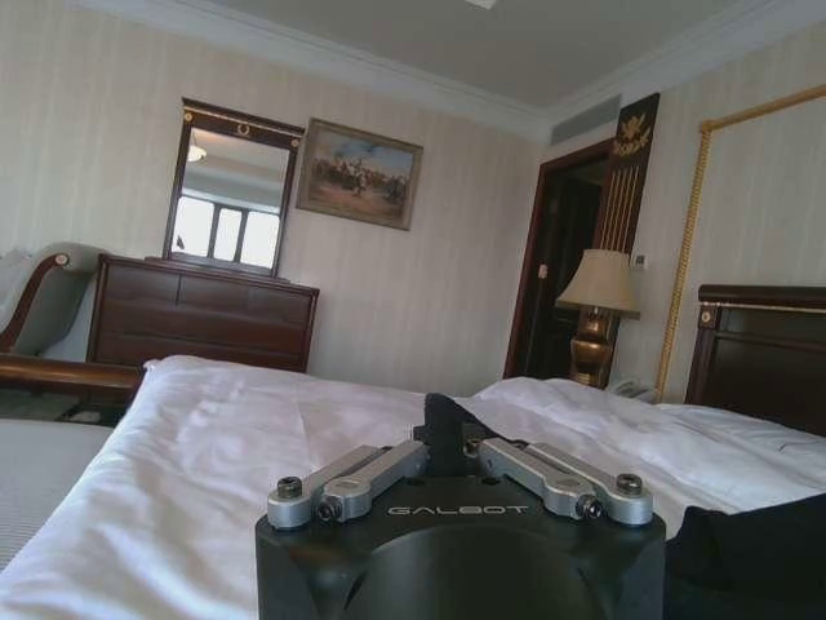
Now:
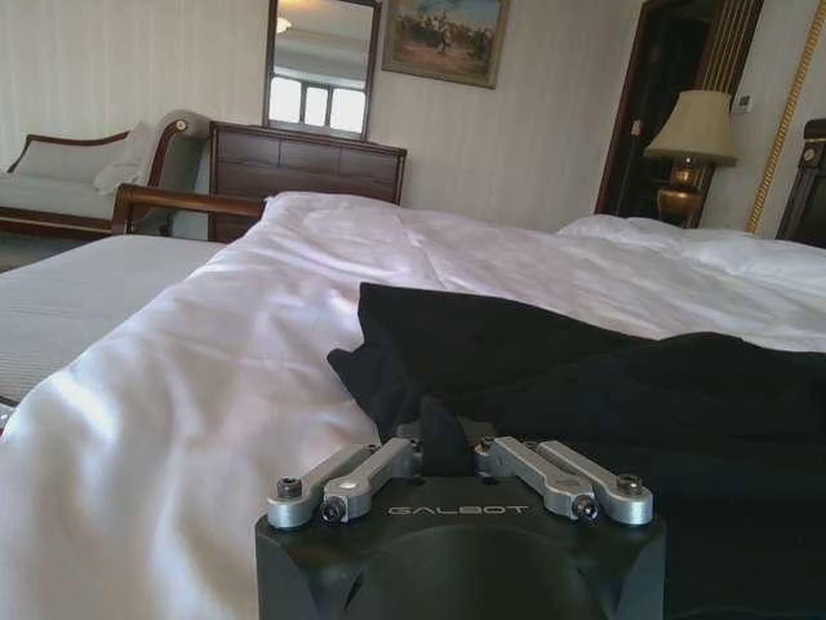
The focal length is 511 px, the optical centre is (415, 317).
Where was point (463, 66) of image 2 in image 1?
[378, 209]
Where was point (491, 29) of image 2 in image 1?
[404, 176]
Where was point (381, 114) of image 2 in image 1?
[294, 250]
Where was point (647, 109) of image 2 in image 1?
[551, 256]
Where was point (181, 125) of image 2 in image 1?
[61, 260]
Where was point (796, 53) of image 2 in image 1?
[680, 224]
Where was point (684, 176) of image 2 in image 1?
[594, 327]
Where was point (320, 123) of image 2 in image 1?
[228, 257]
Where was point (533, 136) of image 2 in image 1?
[446, 276]
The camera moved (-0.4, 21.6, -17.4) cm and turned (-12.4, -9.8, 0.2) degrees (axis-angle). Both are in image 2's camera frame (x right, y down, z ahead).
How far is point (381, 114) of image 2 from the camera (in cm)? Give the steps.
Same point in image 1: (294, 250)
Lens distortion: small
With the camera's turn undone = (294, 250) rotated by (12.4, 9.8, -0.2) degrees = (379, 136)
Parallax in y = 136 - 114 = 22 px
Pixels from centre = 136 - 317 = -181 px
Depth = (focal length * move down - pixels from centre * move ahead) / parallax = (511 * 21.6 - (-181) * (-17.4)) / 22 = (11037.6 - 3149.4) / 22 = 7888.2 / 22 = 358.6 cm
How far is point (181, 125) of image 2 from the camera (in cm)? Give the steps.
Same point in image 1: (61, 260)
Lens distortion: small
With the camera's turn undone = (61, 260) rotated by (12.4, 9.8, -0.2) degrees = (165, 156)
Parallax in y = 156 - 125 = 31 px
Pixels from centre = 156 - 317 = -161 px
Depth = (focal length * move down - pixels from centre * move ahead) / parallax = (511 * 21.6 - (-161) * (-17.4)) / 31 = (11037.6 - 2801.4) / 31 = 8236.2 / 31 = 265.7 cm
